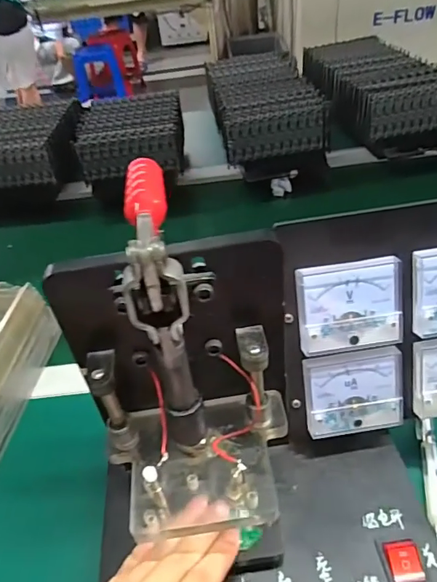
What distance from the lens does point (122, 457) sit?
0.284 m

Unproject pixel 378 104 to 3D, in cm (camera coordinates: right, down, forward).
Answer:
(26.3, -30.6, 76.3)

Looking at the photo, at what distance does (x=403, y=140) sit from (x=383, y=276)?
1.924 ft

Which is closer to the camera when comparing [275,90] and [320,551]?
[320,551]

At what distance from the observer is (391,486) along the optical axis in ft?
1.054

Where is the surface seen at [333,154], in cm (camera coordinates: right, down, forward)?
(19.3, -22.9, 78.2)

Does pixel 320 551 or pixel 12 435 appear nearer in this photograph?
pixel 320 551

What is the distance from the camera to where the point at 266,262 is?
243 mm

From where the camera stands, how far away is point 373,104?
30.16 inches

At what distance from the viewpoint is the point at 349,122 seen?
2.845 ft

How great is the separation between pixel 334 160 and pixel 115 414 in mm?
628

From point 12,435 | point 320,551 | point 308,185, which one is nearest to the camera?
point 320,551

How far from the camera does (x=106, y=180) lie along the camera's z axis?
30.70 inches

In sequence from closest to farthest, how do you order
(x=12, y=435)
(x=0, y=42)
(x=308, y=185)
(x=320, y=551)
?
1. (x=320, y=551)
2. (x=12, y=435)
3. (x=308, y=185)
4. (x=0, y=42)

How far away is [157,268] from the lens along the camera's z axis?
0.629ft

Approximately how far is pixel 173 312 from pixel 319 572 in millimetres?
200

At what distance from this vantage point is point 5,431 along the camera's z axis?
1.448ft

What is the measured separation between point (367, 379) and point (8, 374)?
333 millimetres

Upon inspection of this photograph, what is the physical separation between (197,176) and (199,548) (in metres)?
0.639

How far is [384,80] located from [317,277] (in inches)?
26.20

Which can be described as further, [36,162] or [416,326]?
[36,162]

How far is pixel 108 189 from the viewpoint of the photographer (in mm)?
790

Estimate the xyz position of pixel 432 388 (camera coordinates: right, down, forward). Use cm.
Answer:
(15.0, 6.8, 32.7)
